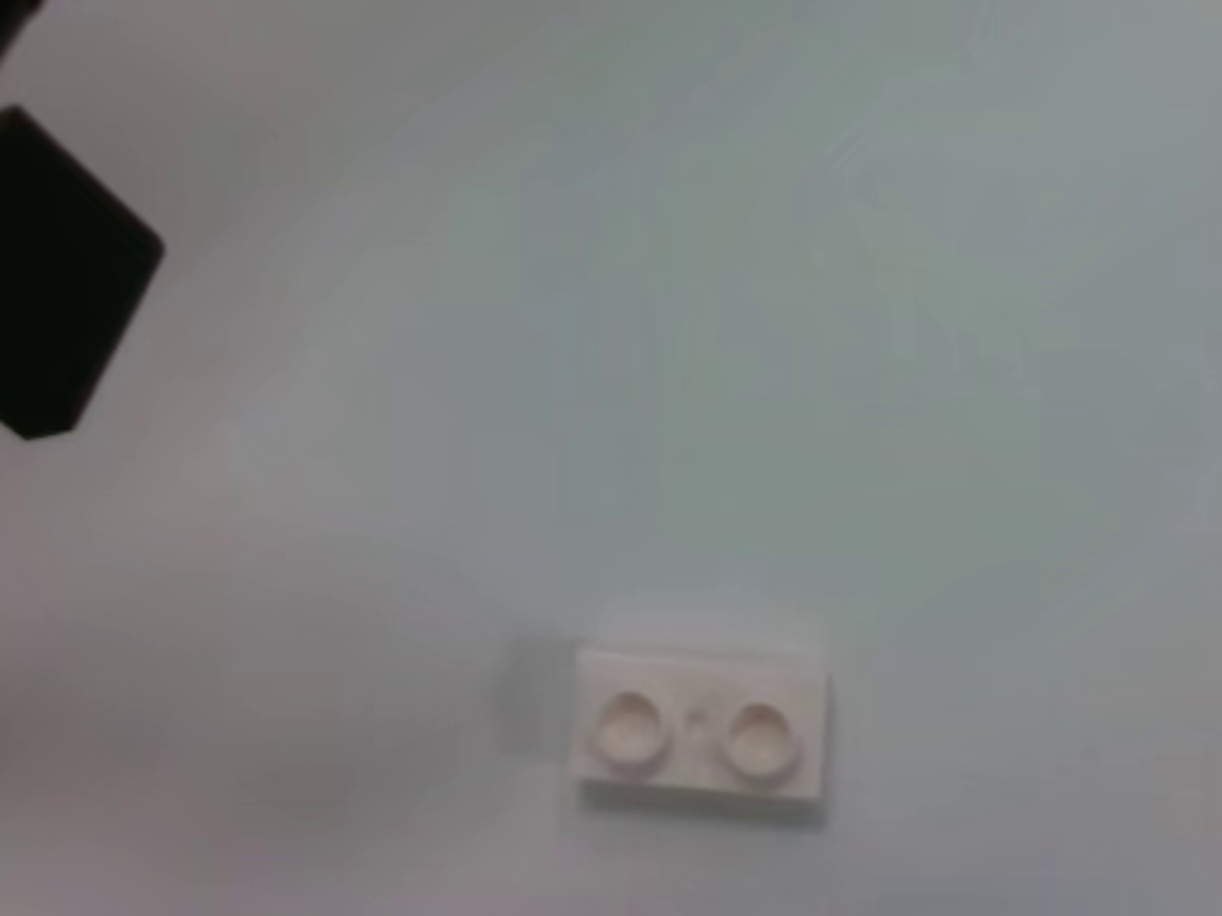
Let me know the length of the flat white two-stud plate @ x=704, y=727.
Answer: ~32 mm
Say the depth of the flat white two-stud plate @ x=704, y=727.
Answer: ~189 mm
